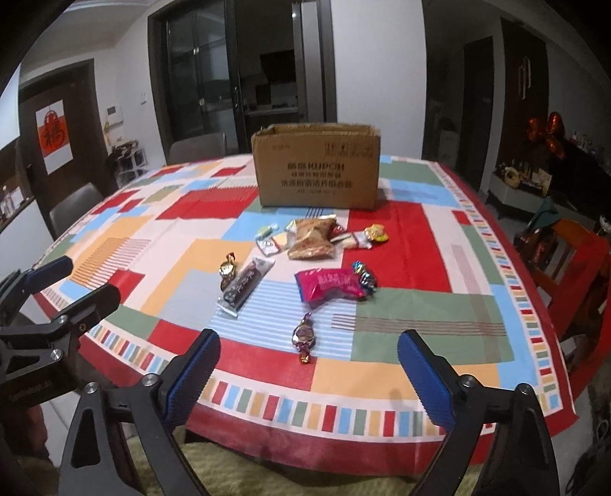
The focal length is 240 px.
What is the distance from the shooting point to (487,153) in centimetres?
195.6

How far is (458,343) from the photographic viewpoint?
215 millimetres

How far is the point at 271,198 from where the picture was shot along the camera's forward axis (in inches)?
18.10

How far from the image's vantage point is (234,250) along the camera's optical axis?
0.372m

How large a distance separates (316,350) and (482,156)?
3162mm

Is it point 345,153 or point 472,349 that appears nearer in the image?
point 472,349

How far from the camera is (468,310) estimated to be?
0.248m

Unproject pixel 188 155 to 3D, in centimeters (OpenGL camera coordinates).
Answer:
(-60.1, 53.8, -97.5)

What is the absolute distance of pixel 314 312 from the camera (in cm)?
26.9

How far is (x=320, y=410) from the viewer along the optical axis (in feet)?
0.594

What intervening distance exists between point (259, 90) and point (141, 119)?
243.4cm

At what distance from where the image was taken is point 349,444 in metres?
0.154

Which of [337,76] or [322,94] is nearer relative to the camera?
[337,76]

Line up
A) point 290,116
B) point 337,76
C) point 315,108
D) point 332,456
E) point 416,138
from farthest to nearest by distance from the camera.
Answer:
point 290,116 > point 315,108 > point 416,138 > point 337,76 > point 332,456

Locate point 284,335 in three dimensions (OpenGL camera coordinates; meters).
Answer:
(-0.027, -0.079, -0.248)

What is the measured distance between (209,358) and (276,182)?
1.295ft

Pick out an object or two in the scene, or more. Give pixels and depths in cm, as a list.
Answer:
- blue foil candy (364, 277): 28.3 cm
- purple foil candy (304, 336): 22.7 cm
- tan chip bag (309, 239): 32.7 cm
- pink packet (328, 285): 26.7 cm
- open cardboard box (318, 168): 40.1 cm

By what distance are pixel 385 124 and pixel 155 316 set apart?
161.3 cm
